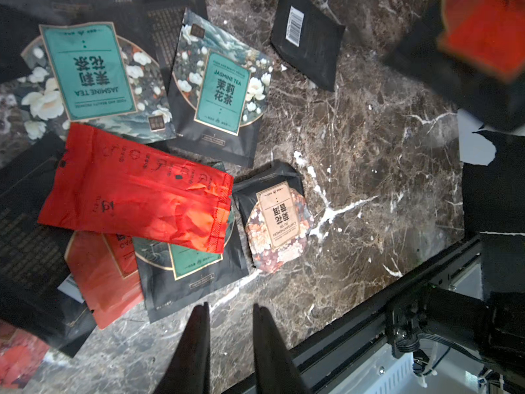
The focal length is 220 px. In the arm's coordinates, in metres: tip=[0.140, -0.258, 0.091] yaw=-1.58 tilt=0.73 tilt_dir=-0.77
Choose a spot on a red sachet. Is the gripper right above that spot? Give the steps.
Red sachet: at (128, 189)
Where the gripper would land: (187, 273)
Gap right in the image: about -0.038 m
Gap up in the image: about 0.053 m
Image right, in the arm's axes = (cos(yaw), sin(yaw)) = (cos(-1.58), sin(-1.58)) = (-0.009, -1.000)
Image up, in the arm's axes = (-sin(yaw), cos(yaw)) = (1.000, -0.009)
Move = gap right * image right + gap up * image up = -0.038 * (-0.009, -1.000) + 0.053 * (1.000, -0.009) = (0.053, 0.038) m
New position = tip + move = (0.140, -0.258) + (0.053, 0.038) = (0.193, -0.220) m
Distance to move = sqrt(0.053^2 + 0.038^2) = 0.065 m
Lined up (within 0.02 m)? 0.065 >= 0.02, so no
